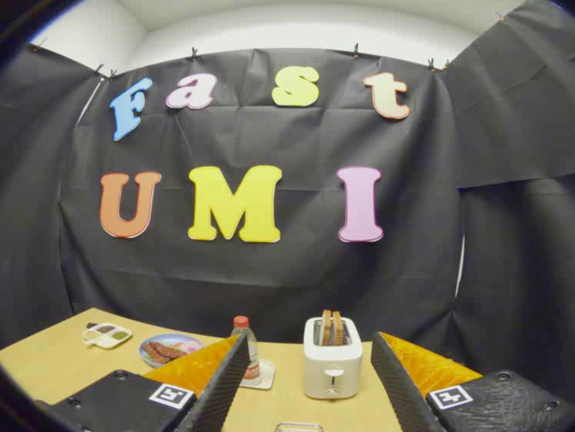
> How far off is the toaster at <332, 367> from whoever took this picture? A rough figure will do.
0.37 m, roughly.
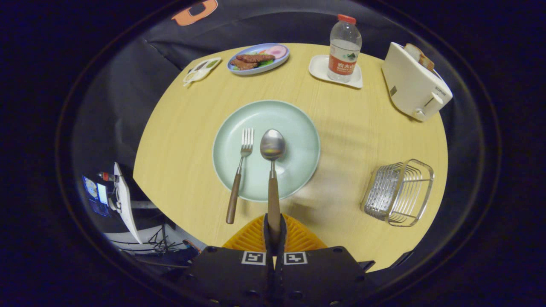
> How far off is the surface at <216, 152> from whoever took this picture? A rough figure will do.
0.25 m, roughly.
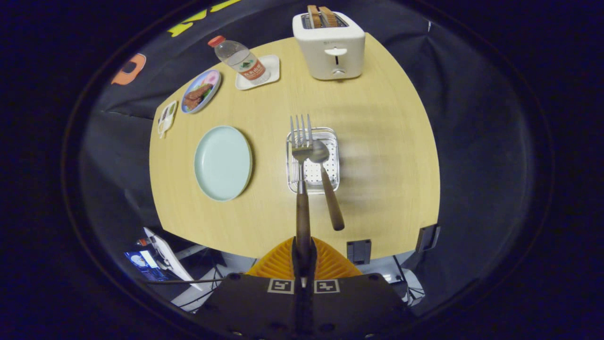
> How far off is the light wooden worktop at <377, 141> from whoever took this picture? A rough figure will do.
0.28 m, roughly.
